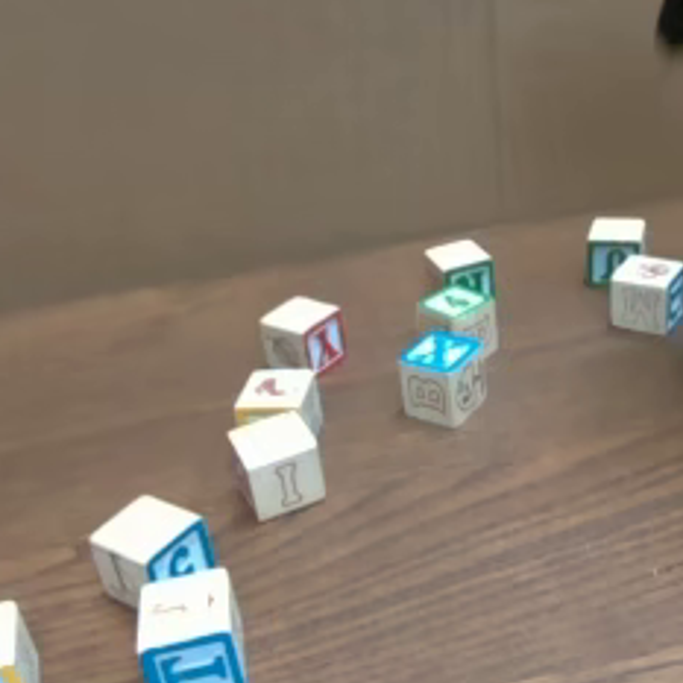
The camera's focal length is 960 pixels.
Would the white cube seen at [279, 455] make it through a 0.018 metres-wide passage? No.
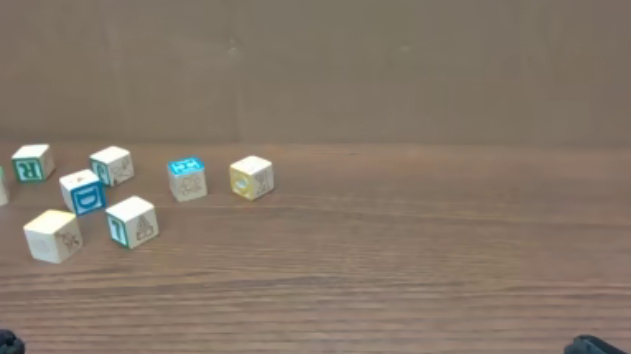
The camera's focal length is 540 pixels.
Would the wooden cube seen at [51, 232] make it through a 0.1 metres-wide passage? Yes.
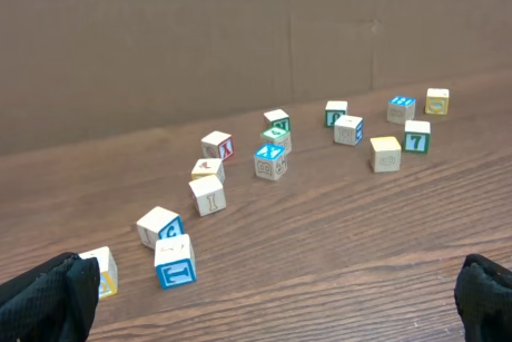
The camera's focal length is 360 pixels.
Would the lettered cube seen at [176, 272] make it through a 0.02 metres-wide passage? No.
